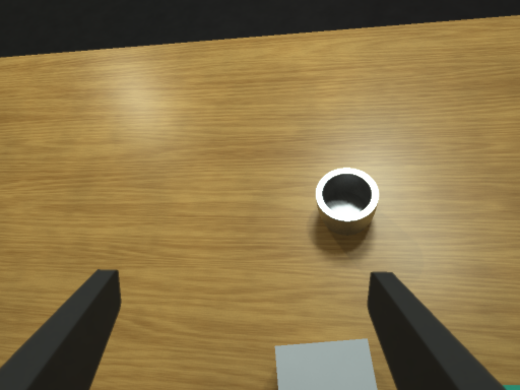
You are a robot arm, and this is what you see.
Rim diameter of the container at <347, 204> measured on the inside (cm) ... 3
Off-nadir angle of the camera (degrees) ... 32
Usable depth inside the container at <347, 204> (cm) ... 2
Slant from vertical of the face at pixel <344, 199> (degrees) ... 90
